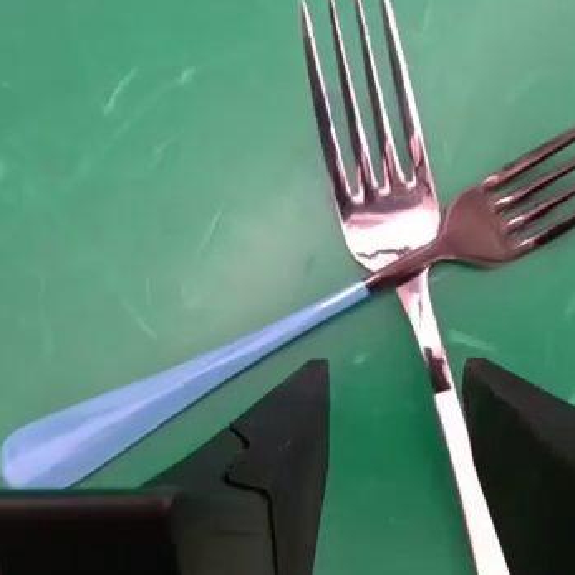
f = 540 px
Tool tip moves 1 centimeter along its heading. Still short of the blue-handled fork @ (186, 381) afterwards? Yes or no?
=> Yes
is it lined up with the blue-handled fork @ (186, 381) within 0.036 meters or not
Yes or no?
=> No
